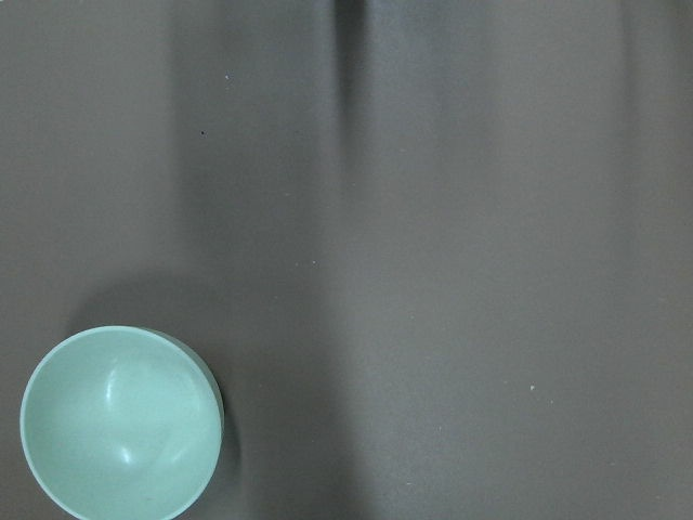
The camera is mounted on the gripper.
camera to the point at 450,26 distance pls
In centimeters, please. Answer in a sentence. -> That's 35.2 cm.
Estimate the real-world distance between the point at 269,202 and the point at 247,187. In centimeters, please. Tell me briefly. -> approx 1.9 cm
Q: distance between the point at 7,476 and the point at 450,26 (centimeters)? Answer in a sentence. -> The distance is about 47.3 cm.
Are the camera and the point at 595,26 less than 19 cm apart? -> No.
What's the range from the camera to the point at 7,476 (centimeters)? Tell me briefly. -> 38.4 cm from the camera.
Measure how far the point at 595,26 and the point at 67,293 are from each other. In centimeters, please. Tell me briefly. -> Around 42.7 cm, point to point.
